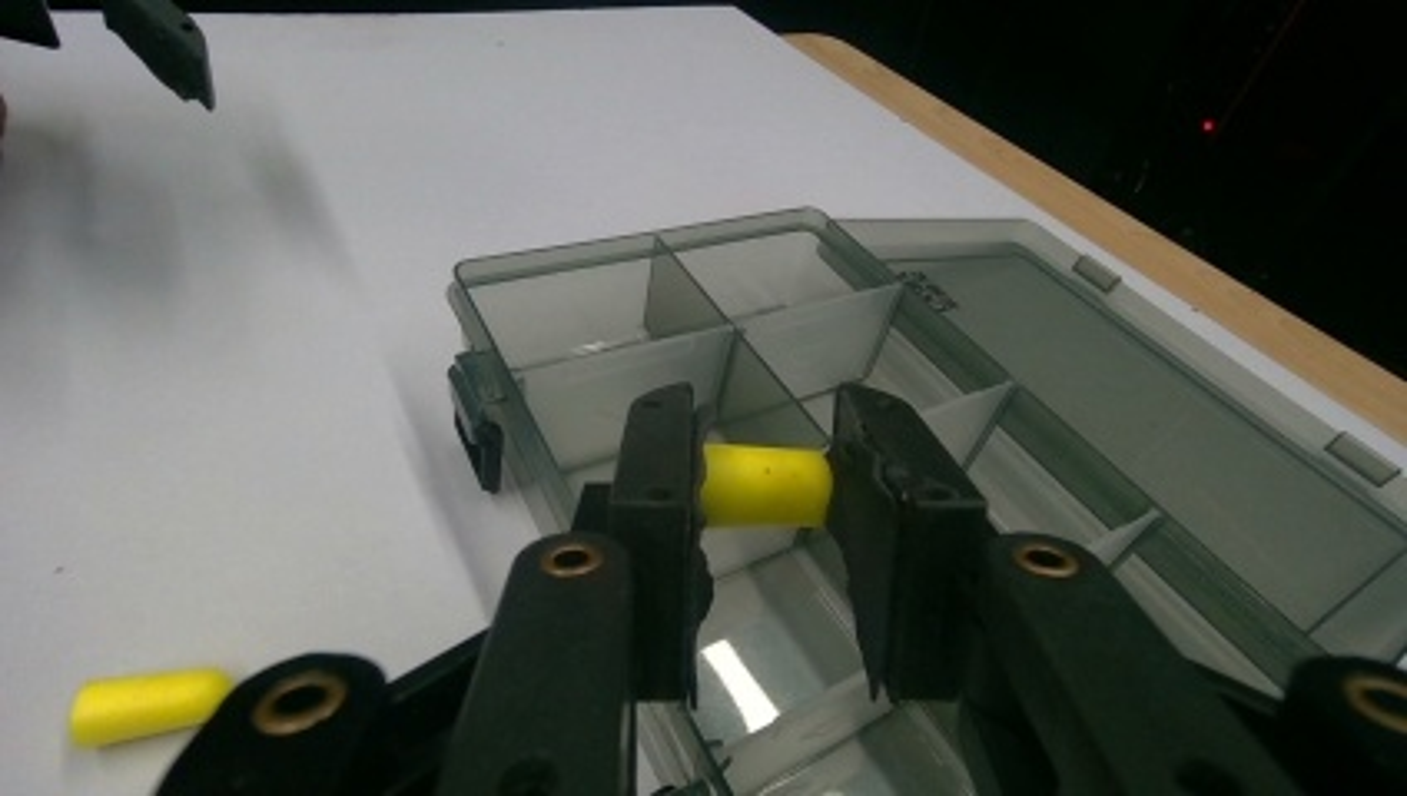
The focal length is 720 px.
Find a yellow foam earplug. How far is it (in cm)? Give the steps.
Pixel: (134, 704)
Endpoints: (145, 675), (155, 734)
Size in pixels = sqrt((155 - 145)^2 + (734 - 675)^2) = 60 px
Physical size: about 1.1 cm
Depth = focal length * physical size / size in pixels = 720 * 1.1 / 60 = 13.2 cm
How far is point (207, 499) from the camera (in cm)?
18.4
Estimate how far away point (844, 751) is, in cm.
16.1
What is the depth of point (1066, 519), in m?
0.195
